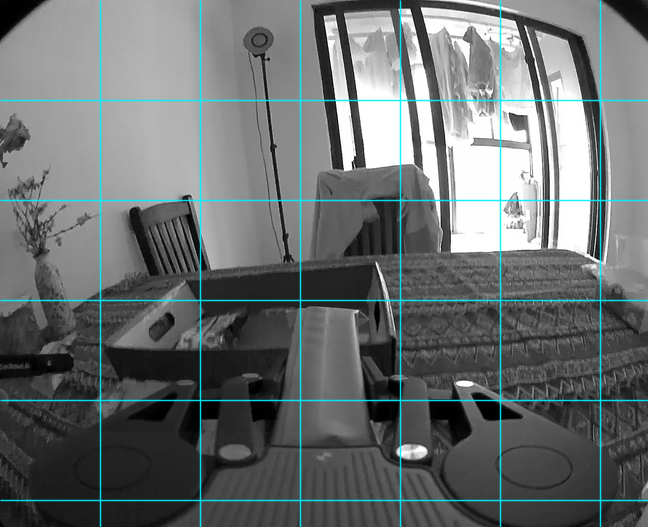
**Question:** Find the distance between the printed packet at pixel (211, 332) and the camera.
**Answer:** ~0.366 m

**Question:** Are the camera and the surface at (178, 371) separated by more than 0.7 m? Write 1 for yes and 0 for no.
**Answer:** 0

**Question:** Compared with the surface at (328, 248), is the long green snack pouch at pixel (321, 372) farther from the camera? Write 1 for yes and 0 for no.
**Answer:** 0

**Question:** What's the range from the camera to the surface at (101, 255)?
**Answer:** ~0.752 m

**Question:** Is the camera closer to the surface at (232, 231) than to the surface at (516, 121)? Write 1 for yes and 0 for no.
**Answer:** 1

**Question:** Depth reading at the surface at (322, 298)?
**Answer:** ~0.478 m

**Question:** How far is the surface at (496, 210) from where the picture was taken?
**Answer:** ~3.240 m

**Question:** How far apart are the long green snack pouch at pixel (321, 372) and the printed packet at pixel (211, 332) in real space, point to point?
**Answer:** ~0.301 m

